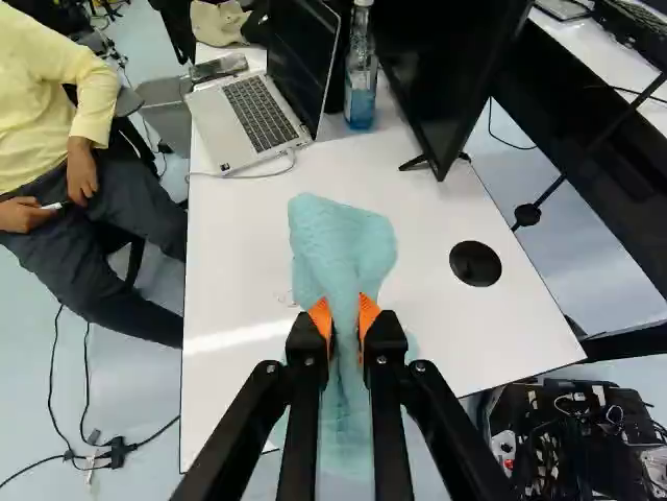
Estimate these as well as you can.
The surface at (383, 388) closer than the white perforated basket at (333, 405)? can't see any white perforated basket
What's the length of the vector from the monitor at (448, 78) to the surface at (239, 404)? 48.2 cm
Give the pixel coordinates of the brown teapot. no brown teapot in this image
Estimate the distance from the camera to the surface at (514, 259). 44.2 cm
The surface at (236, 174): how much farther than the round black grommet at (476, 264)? 9.6 cm
